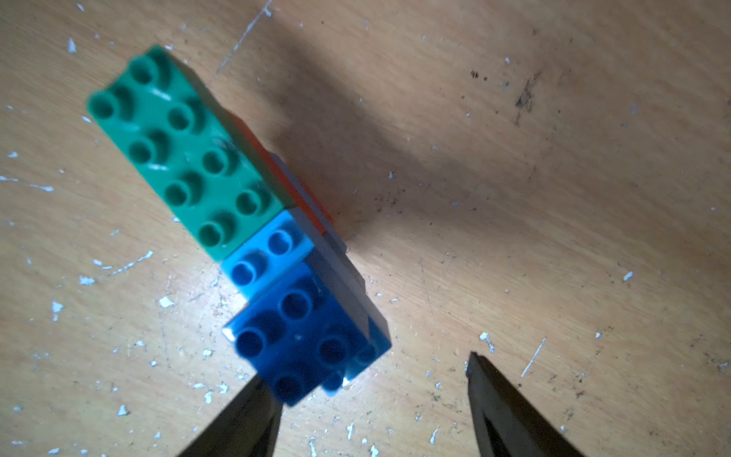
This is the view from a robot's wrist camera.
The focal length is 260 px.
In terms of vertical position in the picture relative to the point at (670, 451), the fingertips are further up.
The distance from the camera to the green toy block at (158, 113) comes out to 7 cm.
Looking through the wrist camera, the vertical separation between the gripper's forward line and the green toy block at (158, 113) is 8 cm up.
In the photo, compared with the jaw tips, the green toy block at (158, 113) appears higher.
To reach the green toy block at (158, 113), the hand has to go left.
